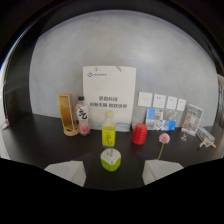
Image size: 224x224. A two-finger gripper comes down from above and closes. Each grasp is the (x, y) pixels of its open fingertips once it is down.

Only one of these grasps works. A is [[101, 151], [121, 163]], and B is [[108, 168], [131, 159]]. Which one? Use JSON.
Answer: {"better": "A", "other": "slips"}

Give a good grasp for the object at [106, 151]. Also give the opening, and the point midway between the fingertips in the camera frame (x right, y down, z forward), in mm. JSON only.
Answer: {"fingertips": [[99, 154], [122, 160]], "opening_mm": 81, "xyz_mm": [-4, 150, 262]}

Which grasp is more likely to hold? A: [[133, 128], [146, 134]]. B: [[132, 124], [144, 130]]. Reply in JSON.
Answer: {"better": "A", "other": "finger_hits_object"}

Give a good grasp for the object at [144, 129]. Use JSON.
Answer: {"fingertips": [[132, 129], [148, 133]]}

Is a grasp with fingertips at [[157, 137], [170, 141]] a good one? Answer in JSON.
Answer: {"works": true}

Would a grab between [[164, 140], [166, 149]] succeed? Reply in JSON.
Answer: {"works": false, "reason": "finger_hits_object"}

